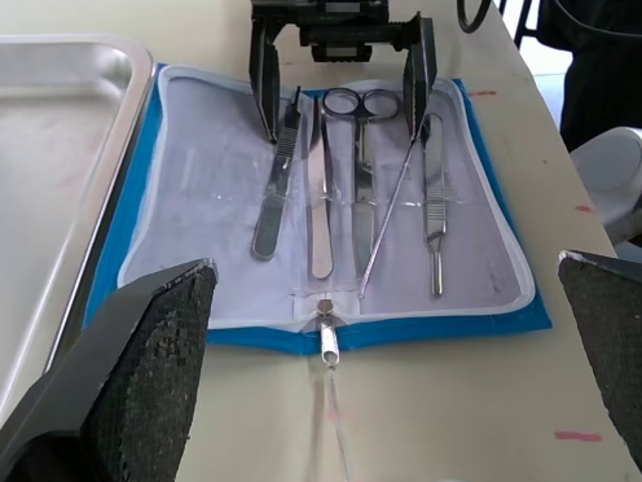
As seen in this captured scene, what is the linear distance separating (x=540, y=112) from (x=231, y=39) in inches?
7.77

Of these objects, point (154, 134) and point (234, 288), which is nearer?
point (234, 288)

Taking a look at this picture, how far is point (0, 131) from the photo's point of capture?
285mm

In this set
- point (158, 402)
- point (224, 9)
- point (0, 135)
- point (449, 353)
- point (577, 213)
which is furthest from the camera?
point (224, 9)

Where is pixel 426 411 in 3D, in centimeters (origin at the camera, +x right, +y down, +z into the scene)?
(3.7, 6.0, 17.9)

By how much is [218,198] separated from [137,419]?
0.562 ft

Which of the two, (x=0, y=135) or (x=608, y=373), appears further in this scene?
(x=0, y=135)

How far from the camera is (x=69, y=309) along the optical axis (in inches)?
7.97

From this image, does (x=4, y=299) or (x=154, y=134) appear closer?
(x=4, y=299)

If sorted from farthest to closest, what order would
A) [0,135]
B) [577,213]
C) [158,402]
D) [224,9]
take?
[224,9], [0,135], [577,213], [158,402]

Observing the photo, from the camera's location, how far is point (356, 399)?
183mm

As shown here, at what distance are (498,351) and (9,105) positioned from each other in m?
0.299

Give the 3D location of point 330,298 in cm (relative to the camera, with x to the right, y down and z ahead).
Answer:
(0.4, 2.3, 20.2)

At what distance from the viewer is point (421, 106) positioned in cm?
26.1

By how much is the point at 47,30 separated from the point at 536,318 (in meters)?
0.362

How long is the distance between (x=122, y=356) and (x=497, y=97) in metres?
0.276

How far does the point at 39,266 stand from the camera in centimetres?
22.0

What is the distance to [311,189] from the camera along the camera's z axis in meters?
0.240

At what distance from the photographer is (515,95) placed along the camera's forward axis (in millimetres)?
290

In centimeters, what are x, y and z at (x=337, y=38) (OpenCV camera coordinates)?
(0.9, -11.6, 28.7)

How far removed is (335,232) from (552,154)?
0.409ft

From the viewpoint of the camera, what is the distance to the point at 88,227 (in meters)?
0.226

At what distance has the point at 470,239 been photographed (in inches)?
8.62
